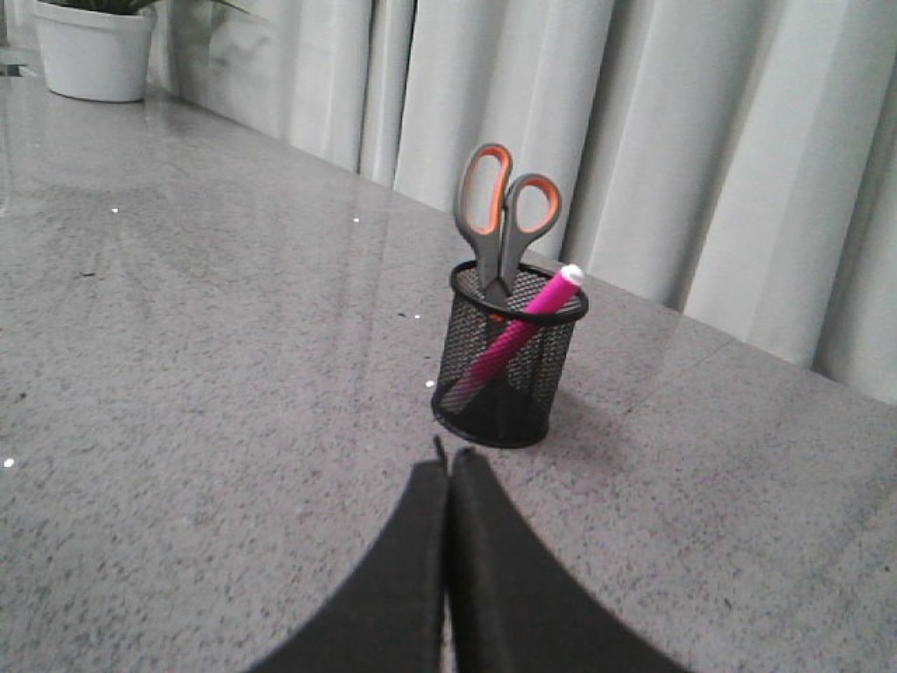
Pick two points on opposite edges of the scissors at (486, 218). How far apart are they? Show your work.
True span: about 5.7 cm
Opposite edges: (455, 199), (528, 244)
Span in the image = sqrt((528 - 455)^2 + (244 - 199)^2) = 86 px
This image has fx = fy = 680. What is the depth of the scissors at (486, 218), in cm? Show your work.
Depth = focal length * true span / span in the image = 680 * 5.7 / 86 = 45.1 cm
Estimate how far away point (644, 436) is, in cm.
48.0
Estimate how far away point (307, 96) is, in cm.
102.8
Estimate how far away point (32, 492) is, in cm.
32.6
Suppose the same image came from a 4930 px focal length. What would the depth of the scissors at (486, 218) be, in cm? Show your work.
Depth = focal length * true span / span in the image = 4930 * 5.7 / 86 = 326.8 cm
